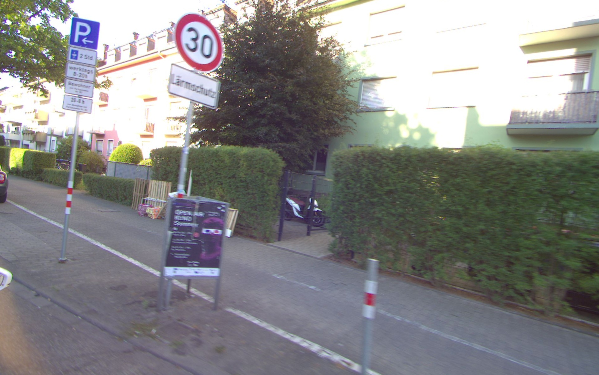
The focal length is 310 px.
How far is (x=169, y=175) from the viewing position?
10140 mm

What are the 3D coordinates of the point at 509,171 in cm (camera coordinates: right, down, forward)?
(315, -36, 465)

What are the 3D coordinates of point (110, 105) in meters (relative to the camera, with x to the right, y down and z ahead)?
(-18.74, -8.56, 30.33)

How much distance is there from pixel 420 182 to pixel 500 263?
1753 mm

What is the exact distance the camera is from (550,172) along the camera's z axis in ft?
14.5

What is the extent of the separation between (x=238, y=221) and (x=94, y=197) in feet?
30.8

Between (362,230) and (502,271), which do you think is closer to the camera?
(502,271)

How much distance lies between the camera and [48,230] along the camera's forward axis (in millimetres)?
6684

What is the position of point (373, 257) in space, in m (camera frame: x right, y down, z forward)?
(1.50, 1.21, 6.36)

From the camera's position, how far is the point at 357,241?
6.35 m

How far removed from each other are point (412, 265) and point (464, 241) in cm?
101

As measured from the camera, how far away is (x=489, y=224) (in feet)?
16.0

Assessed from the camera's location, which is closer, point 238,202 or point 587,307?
point 587,307

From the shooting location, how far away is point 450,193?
5.25m

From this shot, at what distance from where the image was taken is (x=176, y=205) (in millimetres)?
9251

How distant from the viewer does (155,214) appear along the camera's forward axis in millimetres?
9835

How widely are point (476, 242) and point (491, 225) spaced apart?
0.38 metres

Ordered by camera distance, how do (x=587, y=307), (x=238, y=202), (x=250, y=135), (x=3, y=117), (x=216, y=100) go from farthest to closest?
(x=3, y=117), (x=250, y=135), (x=238, y=202), (x=587, y=307), (x=216, y=100)

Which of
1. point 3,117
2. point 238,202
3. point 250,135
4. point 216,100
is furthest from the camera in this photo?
point 3,117

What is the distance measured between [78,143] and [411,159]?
3383 centimetres

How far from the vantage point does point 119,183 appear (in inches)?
482

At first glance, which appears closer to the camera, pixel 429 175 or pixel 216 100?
pixel 216 100

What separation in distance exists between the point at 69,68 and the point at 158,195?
6091mm
